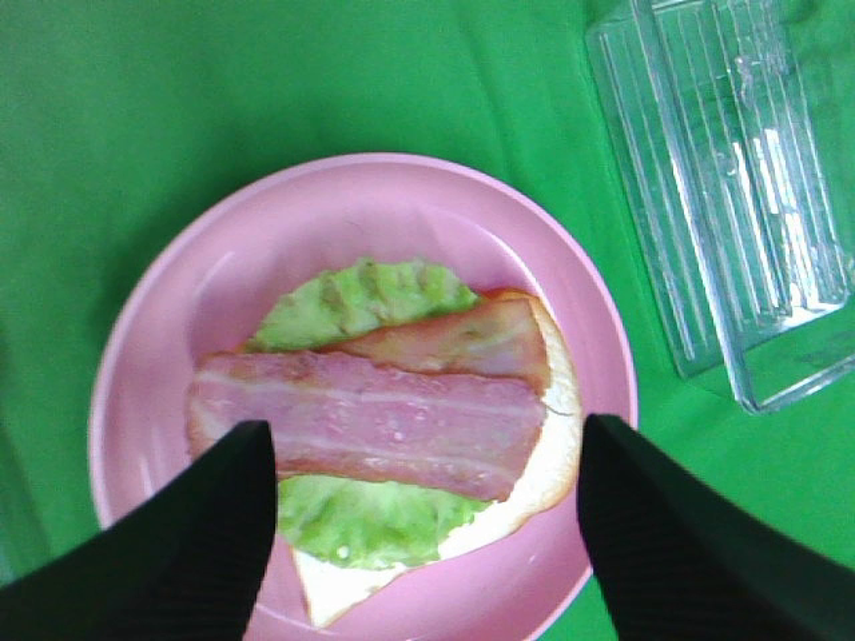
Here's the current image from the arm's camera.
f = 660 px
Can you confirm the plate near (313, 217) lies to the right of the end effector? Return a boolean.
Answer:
False
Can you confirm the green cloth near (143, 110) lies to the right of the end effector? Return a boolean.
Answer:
False
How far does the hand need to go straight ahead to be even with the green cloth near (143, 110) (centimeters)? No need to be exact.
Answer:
Approx. 15 centimeters.
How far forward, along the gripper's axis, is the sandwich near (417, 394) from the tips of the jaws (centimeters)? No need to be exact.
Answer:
Something like 11 centimeters.
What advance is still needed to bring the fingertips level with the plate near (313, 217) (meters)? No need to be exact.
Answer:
That'd be 0.14 meters.
